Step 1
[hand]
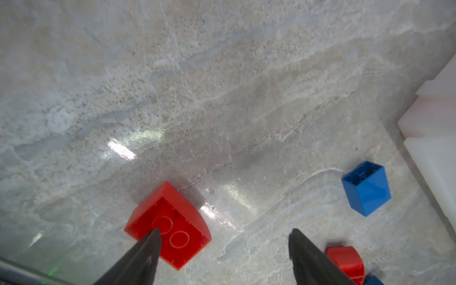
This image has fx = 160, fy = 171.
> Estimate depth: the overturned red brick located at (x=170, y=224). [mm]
102
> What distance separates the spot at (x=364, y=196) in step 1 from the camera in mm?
144
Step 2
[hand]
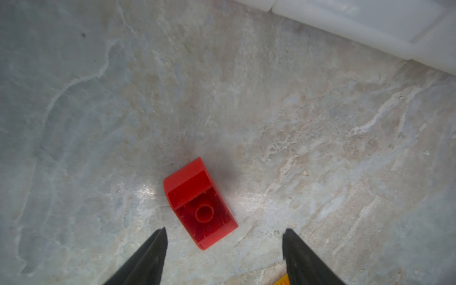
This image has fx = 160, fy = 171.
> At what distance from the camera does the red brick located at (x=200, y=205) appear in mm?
113
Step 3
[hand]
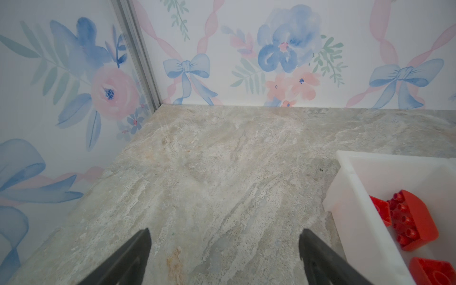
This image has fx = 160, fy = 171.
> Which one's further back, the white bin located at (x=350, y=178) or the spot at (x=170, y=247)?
spot at (x=170, y=247)
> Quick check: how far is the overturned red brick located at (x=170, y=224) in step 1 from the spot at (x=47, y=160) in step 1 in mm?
85
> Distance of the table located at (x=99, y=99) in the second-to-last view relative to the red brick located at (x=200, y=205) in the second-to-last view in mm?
97
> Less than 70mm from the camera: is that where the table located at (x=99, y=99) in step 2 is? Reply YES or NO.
NO
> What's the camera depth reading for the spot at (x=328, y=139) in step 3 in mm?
342
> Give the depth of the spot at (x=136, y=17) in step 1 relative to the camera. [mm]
93
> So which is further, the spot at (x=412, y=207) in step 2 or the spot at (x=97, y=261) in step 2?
spot at (x=412, y=207) in step 2
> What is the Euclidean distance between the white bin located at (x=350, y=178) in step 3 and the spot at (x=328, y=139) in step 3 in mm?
187
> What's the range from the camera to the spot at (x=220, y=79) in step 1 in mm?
110
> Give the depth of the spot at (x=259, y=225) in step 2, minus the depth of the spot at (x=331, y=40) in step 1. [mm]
28
